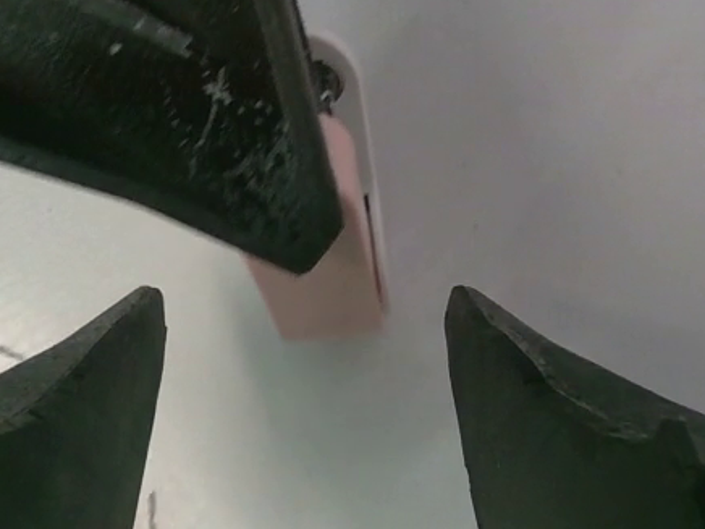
- Is it the spot at (493, 139) or the spot at (647, 403) that's closer to the camera?
- The spot at (647, 403)
- Give me the depth of the spot at (173, 126).
- About 0.092m
- Depth estimate for the spot at (238, 277), please.
- About 0.176m
- the spot at (227, 227) further from lens than the spot at (173, 343)
Reply YES or NO.
- NO
- What's the distance to the spot at (613, 238) from the camera position?
- About 0.171m
